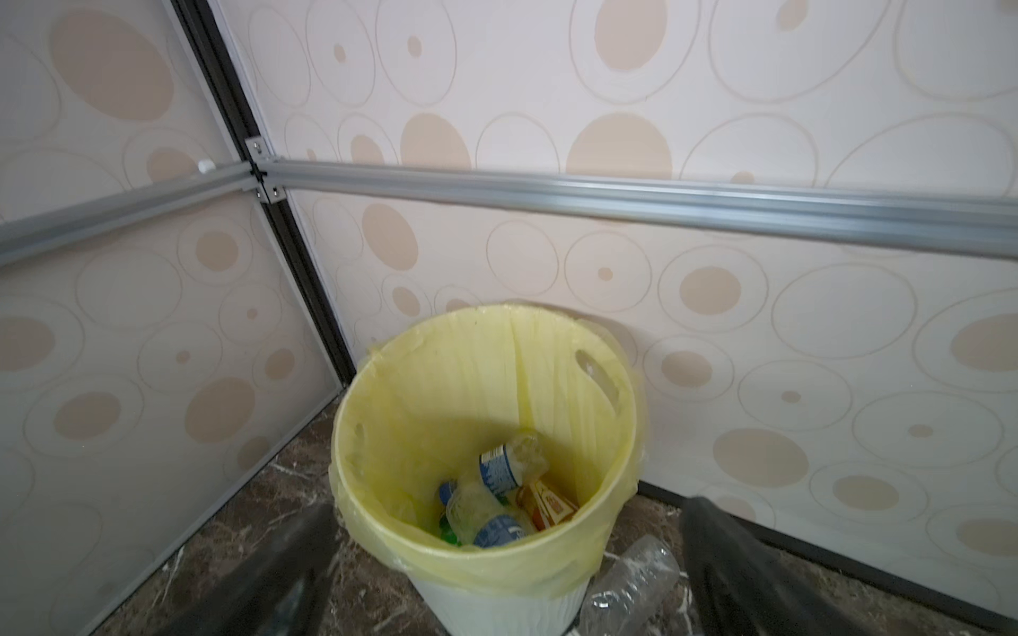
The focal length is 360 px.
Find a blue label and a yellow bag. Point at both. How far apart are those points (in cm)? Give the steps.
Blue label: at (496, 473), depth ~ 47.7 cm
Yellow bag: at (485, 372), depth ~ 47.1 cm
Difference across the image ~ 12.9 cm
Depth difference = 47.7 - 47.1 = 0.6 cm
Total distance = sqrt(difference across the image**2 + depth difference**2) = sqrt(12.9**2 + 0.6**2) = 12.9 cm
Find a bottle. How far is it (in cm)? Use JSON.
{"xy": [623, 599], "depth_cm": 40.6}
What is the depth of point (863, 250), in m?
0.31
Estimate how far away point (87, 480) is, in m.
0.47
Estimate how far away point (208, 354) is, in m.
0.57
